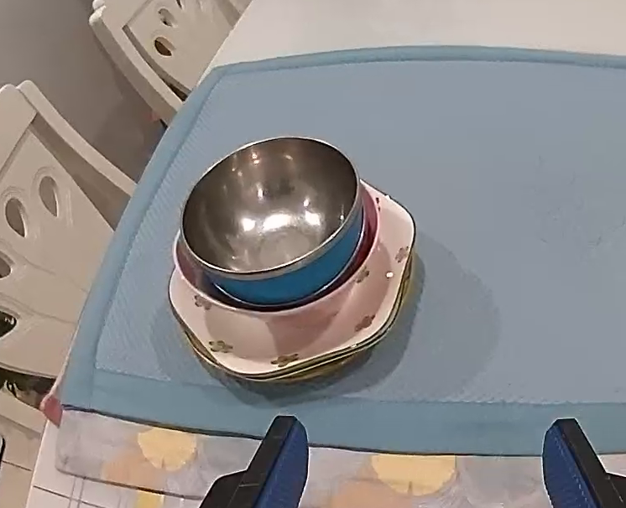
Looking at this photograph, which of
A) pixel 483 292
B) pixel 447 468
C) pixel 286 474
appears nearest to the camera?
pixel 286 474

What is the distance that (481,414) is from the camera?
32.8 centimetres

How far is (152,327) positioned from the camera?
0.44 m

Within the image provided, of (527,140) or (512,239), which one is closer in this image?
(512,239)

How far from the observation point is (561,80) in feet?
1.75

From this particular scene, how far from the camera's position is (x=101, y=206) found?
68.8cm

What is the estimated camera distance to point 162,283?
1.539 feet

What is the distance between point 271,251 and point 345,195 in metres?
0.06

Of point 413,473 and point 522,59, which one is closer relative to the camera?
point 413,473

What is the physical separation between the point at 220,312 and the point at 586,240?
309 millimetres

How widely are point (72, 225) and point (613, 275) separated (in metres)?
0.59

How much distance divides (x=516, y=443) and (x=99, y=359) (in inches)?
13.87

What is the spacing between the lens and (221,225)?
1.141ft

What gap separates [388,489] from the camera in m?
0.32

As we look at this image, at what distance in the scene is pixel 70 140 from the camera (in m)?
0.61

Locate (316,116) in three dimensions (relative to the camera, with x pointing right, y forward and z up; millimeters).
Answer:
(1, 569, 155)

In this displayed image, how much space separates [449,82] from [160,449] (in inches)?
19.05

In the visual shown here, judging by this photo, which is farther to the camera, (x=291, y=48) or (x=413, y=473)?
(x=291, y=48)

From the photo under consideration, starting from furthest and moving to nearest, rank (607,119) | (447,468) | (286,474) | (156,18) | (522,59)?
(156,18) > (522,59) > (607,119) > (447,468) > (286,474)

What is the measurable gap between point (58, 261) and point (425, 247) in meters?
0.43

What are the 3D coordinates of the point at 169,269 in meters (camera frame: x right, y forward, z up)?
(-0.137, 0.478, -0.013)

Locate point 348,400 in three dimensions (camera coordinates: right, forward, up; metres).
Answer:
(0.024, 0.358, -0.104)

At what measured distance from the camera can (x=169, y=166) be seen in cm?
57.7
